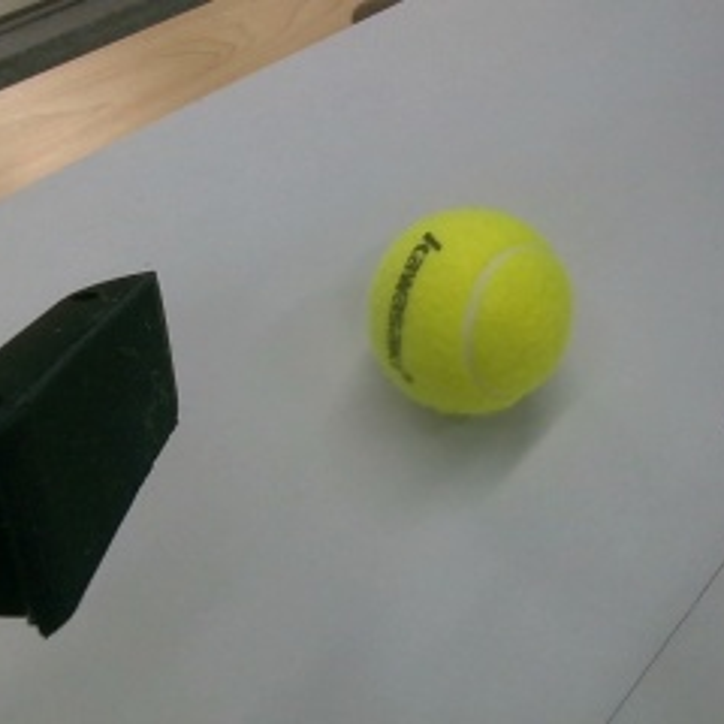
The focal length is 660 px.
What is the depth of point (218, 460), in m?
0.214
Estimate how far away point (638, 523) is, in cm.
21.2
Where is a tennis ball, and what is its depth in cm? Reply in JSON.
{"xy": [472, 291], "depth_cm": 18.4}
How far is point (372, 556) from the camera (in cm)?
20.0
